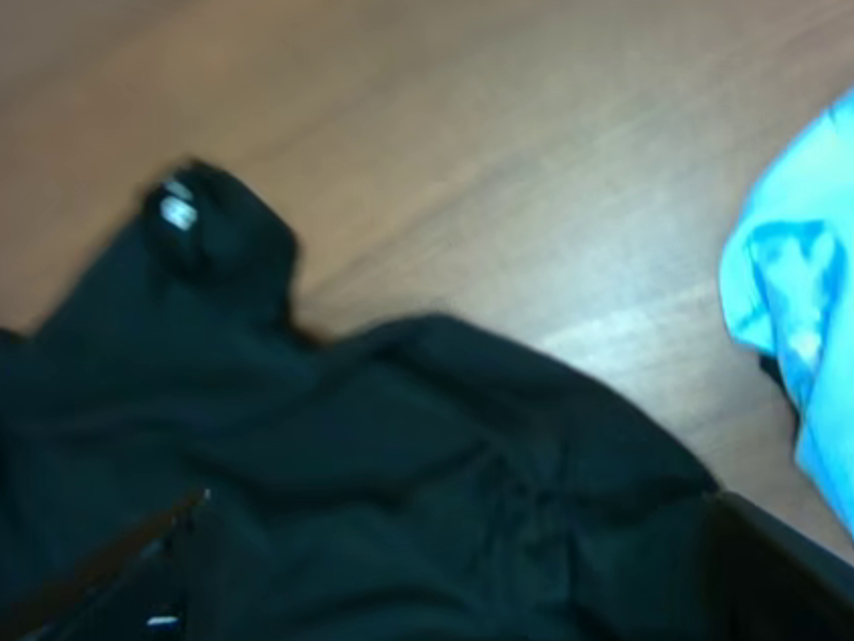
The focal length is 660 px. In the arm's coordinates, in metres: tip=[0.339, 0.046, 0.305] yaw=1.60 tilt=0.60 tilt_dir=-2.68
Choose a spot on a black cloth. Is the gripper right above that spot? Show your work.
Black cloth: pixel (456, 508)
Going straight down, the gripper lands at: (603, 400)
Error right in the picture: about -0.091 m
Error up in the picture: about -0.068 m
Picture right, in the arm's axes = (cos(yaw), sin(yaw)) = (cos(1.60), sin(1.60)) = (-0.029, 1.000)
Picture up, in the arm's axes = (-sin(yaw), cos(yaw)) = (-1.000, -0.029)
Move = error right * picture right + error up * picture up = -0.091 * (-0.029, 1.000) + (-0.068) * (-1.000, -0.029) = (0.071, -0.089) m
New position = tip + move = (0.339, 0.046) + (0.071, -0.089) = (0.410, -0.043) m
Length of the move = sqrt(0.071^2 + (-0.089)^2) = 0.114 m
Lined up (within 0.02 m)? 0.114 >= 0.02, so no
